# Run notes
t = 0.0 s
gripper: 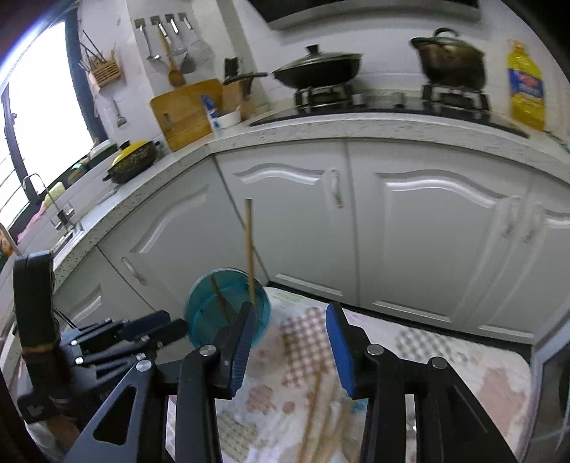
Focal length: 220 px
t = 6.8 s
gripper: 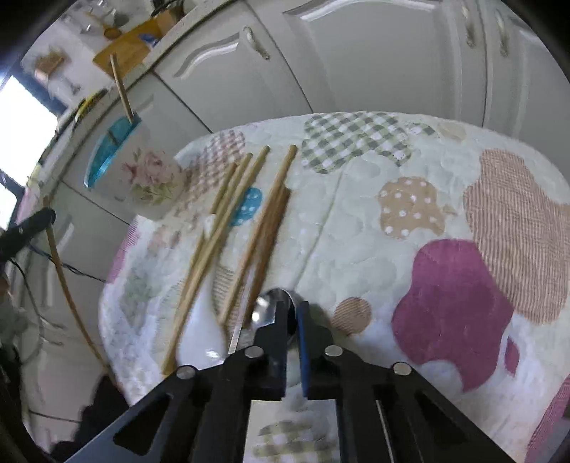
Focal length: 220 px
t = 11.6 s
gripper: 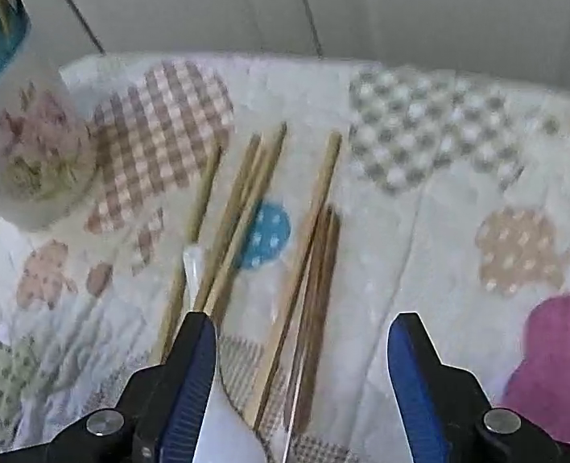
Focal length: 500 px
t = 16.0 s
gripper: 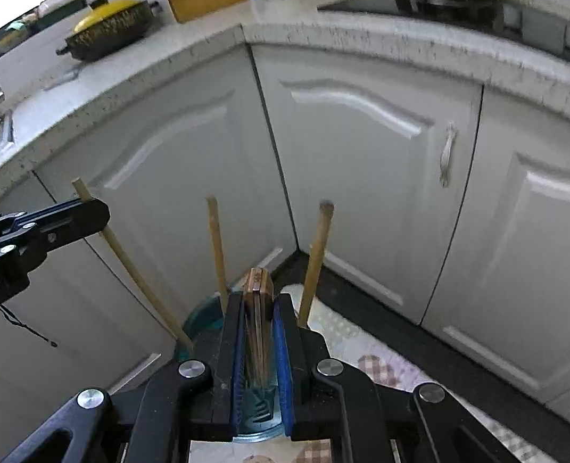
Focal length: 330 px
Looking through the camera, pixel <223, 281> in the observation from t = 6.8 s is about 16.8 cm away.
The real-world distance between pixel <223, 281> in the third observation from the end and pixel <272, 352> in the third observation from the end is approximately 10.0 cm.
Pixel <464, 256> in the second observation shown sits 9.7 cm from the camera.
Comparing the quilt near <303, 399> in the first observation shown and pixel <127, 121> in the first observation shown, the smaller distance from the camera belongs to the quilt near <303, 399> in the first observation shown.
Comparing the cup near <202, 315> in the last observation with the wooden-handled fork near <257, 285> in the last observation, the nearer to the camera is the wooden-handled fork.
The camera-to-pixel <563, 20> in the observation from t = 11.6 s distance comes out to 48.7 cm.
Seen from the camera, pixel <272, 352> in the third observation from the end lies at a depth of 8.0 cm.
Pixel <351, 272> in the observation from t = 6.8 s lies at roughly 12.7 cm from the camera.
